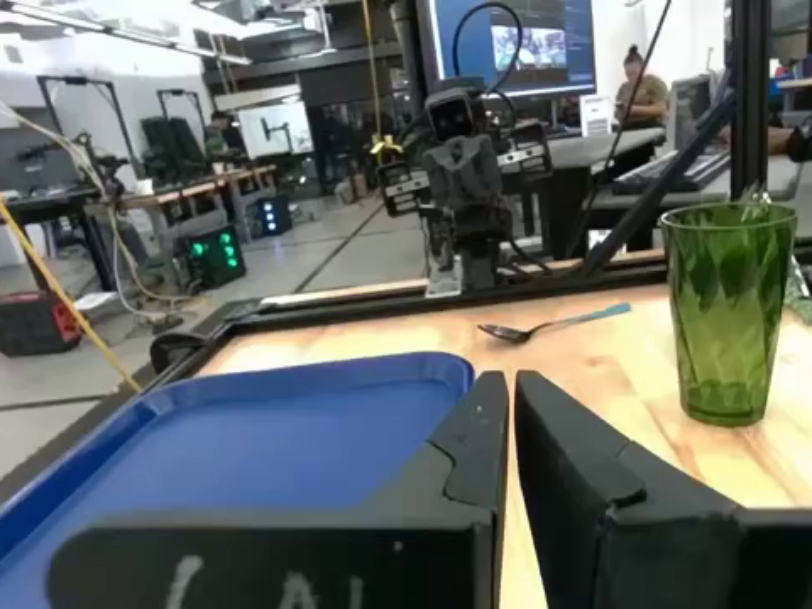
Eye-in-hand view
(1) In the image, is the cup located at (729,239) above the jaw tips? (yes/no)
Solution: Yes.
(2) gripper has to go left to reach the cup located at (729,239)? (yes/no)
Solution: no
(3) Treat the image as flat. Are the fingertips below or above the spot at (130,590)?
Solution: The fingertips appear above the spot at (130,590) in the image.
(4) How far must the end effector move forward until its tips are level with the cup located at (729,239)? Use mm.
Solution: 256 millimetres more.
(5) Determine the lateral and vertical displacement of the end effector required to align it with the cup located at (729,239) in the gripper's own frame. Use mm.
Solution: It's 165 millimetres to the right and 23 millimetres down in the gripper's frame.
